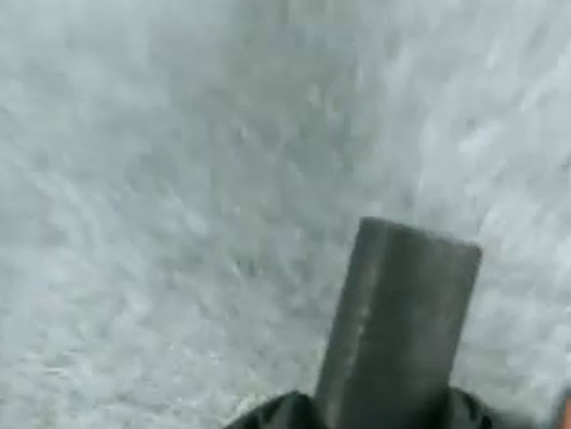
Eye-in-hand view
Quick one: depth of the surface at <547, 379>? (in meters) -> about 0.22 meters
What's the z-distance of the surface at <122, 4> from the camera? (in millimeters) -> about 297 millimeters
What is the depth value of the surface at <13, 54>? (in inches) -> about 12 inches
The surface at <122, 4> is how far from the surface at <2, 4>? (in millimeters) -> about 47 millimeters
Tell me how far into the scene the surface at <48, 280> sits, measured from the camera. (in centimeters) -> about 29 centimeters
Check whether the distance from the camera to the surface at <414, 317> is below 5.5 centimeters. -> no
